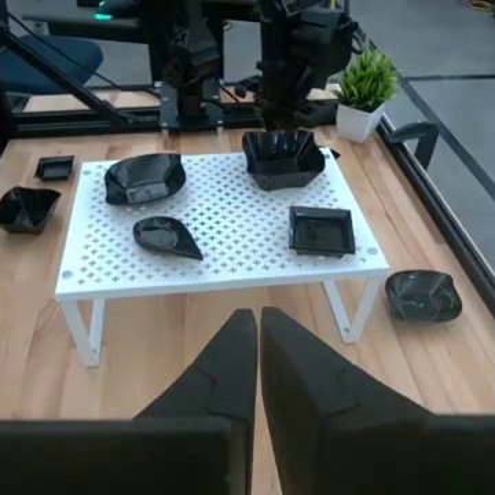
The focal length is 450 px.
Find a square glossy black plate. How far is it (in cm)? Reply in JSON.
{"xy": [322, 233], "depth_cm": 44.1}
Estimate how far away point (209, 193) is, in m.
0.509
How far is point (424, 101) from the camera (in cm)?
277.4
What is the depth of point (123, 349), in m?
0.518
